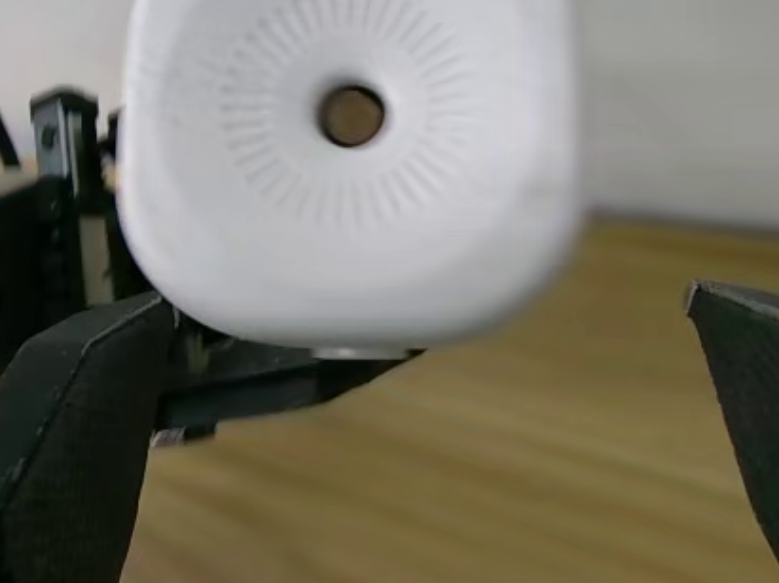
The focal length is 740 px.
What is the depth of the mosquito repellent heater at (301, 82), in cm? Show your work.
Physical size ~ 5.0 cm
Edge pixels: (126, 82), (575, 82)
Size in the image = 575 - 126 = 449 px
Depth = focal length * physical size / size in the image = 740 * 5.0 / 449 = 8.2 cm
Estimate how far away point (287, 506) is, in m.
0.34
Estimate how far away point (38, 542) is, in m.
0.06
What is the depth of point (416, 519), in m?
0.31
